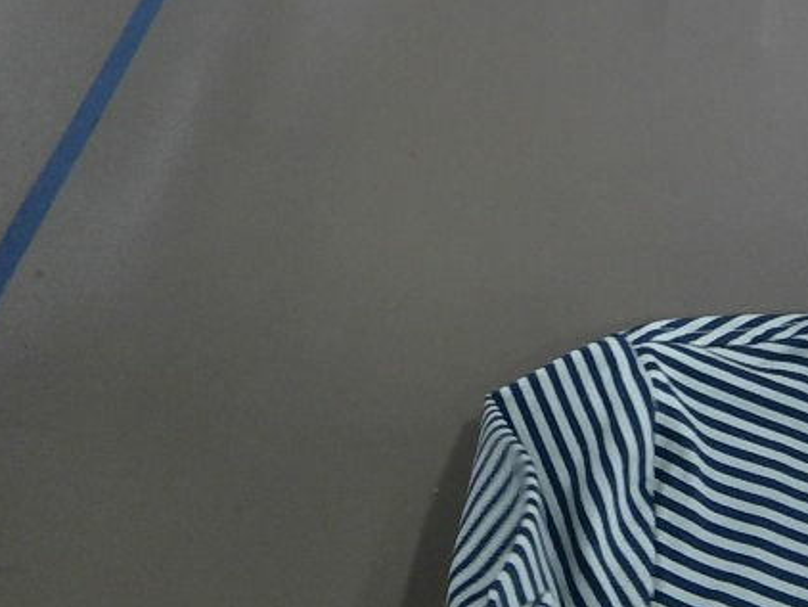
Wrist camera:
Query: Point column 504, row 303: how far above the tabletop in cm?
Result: Relative to the tabletop, the height of point column 504, row 303 is 0.0 centimeters.
